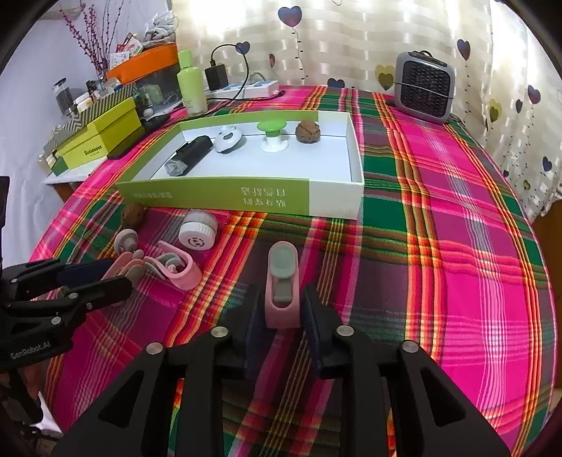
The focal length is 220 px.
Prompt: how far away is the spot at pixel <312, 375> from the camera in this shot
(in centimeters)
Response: It's roughly 9.7 centimeters from the lens.

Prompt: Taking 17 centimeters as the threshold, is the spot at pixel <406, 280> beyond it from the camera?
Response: no

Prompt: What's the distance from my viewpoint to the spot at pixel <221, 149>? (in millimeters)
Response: Around 239 millimeters.

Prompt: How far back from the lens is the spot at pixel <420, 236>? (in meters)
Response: 0.143 meters or so.

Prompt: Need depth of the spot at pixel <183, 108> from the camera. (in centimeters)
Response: 46.2 centimeters from the camera.

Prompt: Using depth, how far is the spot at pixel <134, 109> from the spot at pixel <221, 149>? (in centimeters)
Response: Around 41.4 centimeters.

